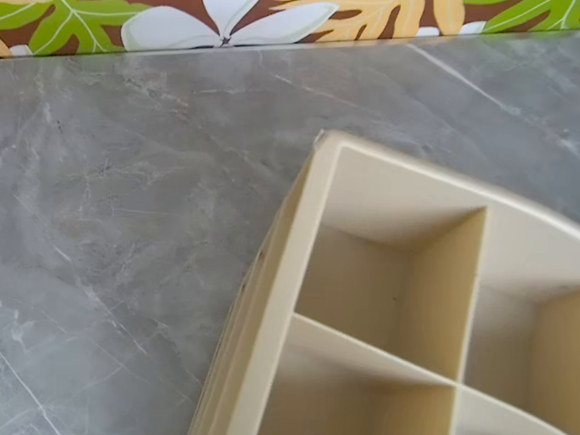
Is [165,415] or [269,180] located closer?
[165,415]

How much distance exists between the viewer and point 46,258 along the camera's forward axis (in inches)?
15.58

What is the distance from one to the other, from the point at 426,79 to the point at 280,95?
14.9 centimetres

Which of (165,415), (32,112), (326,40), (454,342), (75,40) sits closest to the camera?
(454,342)

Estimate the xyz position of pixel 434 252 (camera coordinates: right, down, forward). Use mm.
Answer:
(48, 12, 194)

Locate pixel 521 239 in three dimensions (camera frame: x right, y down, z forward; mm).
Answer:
(71, 6, 184)

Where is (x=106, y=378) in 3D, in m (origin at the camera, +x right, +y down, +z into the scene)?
(-0.154, 0.130, 0.376)

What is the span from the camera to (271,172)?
474 millimetres

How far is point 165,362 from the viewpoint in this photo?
0.393 metres

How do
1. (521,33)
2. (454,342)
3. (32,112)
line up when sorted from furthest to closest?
(521,33) > (32,112) > (454,342)

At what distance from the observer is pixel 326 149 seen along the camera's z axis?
15.6cm

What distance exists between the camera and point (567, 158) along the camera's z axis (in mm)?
542

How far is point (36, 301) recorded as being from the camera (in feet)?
1.251

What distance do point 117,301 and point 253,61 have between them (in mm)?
279

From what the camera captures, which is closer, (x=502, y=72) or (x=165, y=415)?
(x=165, y=415)

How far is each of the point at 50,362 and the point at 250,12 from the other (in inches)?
15.13

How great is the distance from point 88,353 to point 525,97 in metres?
0.485

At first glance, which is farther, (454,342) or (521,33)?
(521,33)

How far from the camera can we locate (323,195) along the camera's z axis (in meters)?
0.150

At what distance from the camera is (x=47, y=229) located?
1.327 ft

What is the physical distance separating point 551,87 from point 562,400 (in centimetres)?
45.1

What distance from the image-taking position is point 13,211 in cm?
40.2

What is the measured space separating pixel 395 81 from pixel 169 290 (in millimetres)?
309
